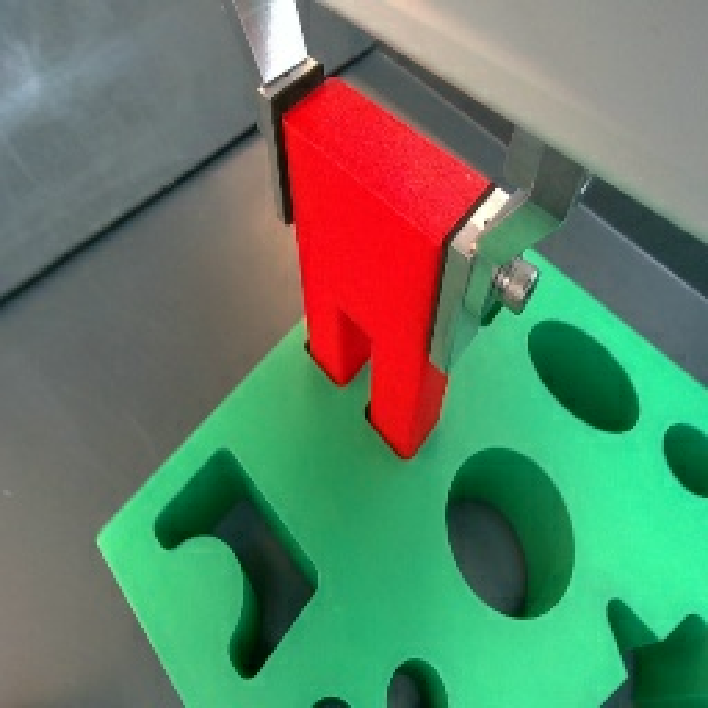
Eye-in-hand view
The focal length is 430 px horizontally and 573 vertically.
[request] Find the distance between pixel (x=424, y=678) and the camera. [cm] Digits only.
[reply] 17.4
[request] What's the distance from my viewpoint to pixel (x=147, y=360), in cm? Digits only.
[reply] 26.0
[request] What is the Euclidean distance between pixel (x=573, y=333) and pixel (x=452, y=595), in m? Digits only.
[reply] 0.125
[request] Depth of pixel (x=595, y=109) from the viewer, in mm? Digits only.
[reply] 65
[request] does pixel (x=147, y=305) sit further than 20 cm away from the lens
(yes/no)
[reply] Yes
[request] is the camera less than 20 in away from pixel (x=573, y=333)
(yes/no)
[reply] Yes
